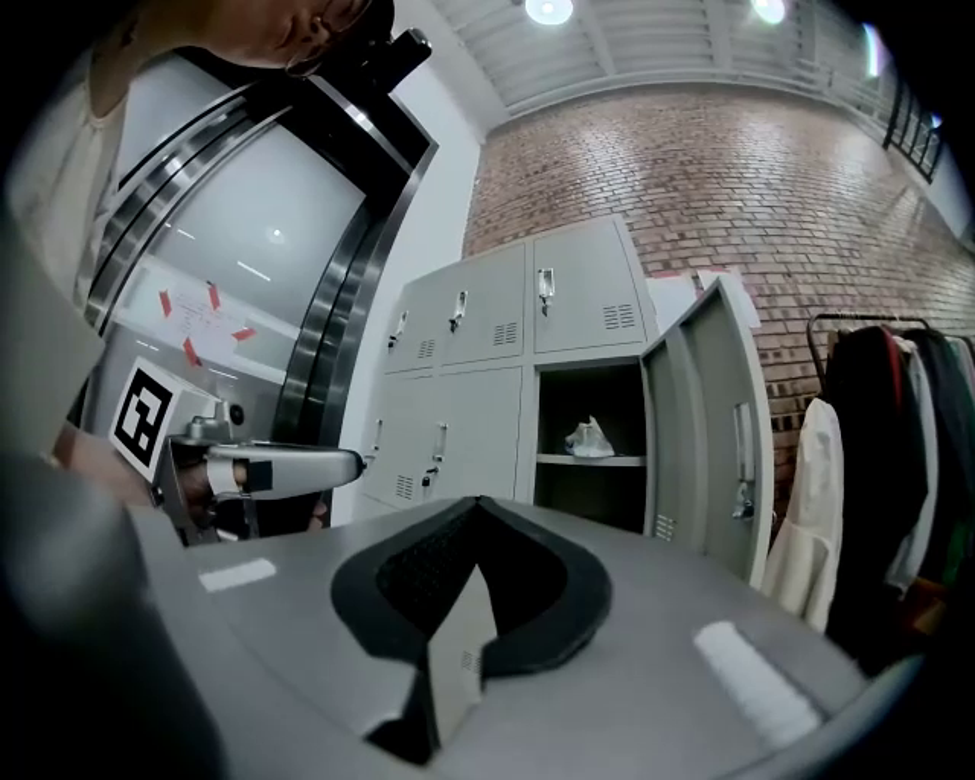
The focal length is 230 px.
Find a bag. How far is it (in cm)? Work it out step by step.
Location: (588, 439)
Edges: (571, 454), (604, 434)
Span in pixels = √((604 - 571)² + (454 - 434)²) = 39 px
True span ≈ 8.6 cm
Depth = focal length · true span / span in pixels = 230 · 8.6 / 39 = 50.7 cm
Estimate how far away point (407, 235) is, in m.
1.03
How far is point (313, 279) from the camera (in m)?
0.80
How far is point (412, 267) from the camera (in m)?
1.06
